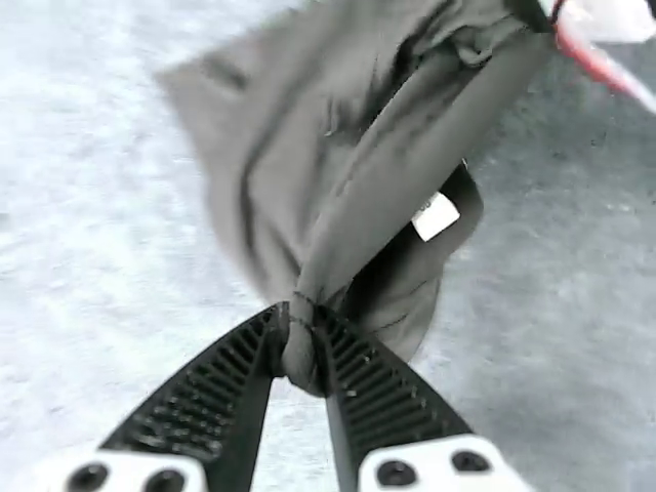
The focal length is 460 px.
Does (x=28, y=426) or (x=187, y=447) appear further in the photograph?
(x=28, y=426)

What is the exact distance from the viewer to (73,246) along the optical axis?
301 mm

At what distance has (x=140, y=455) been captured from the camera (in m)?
0.074

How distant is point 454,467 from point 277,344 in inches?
2.21

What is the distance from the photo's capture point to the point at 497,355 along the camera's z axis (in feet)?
0.890

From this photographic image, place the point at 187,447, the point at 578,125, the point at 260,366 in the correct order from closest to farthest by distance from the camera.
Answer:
the point at 187,447 < the point at 260,366 < the point at 578,125

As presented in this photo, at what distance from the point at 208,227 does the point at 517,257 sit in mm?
183

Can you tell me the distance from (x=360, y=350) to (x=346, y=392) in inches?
0.64

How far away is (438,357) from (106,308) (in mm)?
208

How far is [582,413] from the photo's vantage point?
268 mm

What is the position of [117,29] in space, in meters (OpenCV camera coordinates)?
(-0.120, -0.128, 0.283)

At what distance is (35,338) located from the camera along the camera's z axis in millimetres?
306

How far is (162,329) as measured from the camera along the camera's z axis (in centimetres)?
29.4

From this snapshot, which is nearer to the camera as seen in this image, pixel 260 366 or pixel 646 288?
pixel 260 366

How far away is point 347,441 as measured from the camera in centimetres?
8.1

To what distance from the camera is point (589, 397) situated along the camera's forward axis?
26.7 cm

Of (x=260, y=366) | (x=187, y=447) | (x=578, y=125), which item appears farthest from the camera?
(x=578, y=125)

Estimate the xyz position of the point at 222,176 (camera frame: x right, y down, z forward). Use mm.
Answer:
(-52, -36, 260)

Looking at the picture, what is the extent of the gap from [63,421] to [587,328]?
32.9cm

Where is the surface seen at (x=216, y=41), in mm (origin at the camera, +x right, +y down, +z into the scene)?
(-58, -117, 275)

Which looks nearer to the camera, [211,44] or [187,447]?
[187,447]

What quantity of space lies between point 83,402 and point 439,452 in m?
0.294

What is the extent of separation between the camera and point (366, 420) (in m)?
0.085
